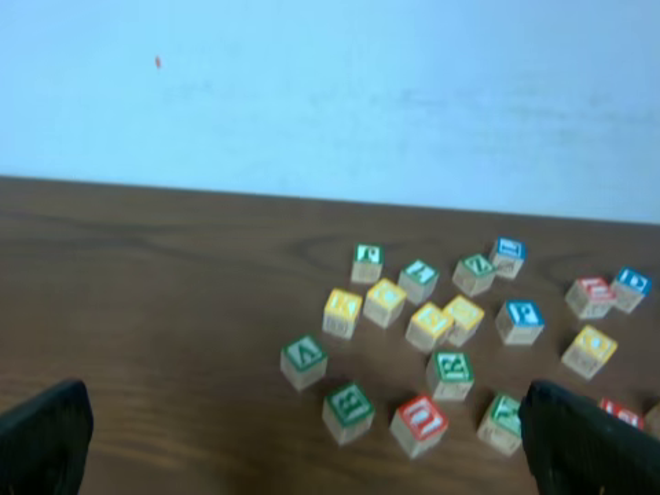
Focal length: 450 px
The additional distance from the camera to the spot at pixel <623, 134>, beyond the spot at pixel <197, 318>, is 3.7 inches.
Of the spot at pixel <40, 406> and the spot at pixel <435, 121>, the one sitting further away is the spot at pixel <435, 121>.
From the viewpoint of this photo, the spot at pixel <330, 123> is 20.7 inches away.
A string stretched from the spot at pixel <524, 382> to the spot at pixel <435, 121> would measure 11.6 inches.
